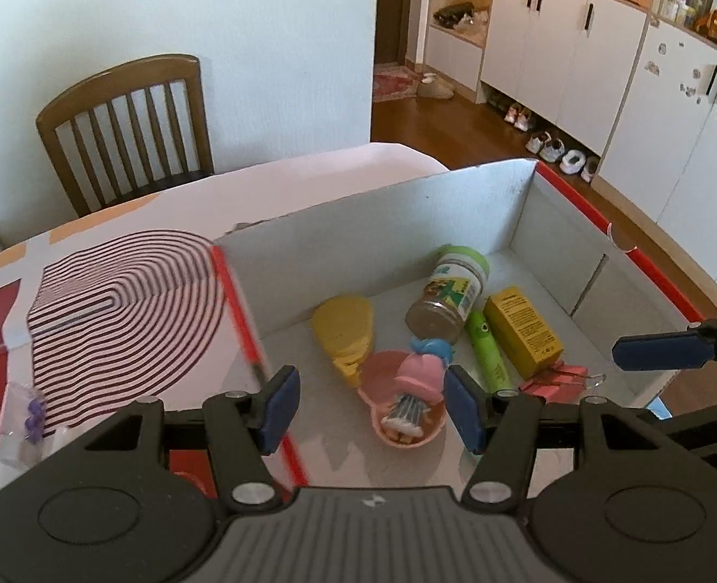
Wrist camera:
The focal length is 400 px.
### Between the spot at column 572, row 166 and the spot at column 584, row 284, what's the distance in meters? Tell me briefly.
Best guess: 1.91 m.

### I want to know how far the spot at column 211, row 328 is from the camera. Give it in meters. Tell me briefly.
Approximately 0.33 m.

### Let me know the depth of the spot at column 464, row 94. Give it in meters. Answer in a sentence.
The camera is 2.47 m from the spot at column 464, row 94.

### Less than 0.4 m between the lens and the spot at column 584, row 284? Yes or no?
Yes

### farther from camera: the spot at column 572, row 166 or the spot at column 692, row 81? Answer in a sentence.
That would be the spot at column 572, row 166.

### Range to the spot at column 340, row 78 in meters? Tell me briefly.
Somewhere near 1.12 m.

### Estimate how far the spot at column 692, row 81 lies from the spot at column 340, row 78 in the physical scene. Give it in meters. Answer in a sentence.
It's about 1.44 m.

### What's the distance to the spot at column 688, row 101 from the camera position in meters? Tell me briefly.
Roughly 1.11 m from the viewpoint.

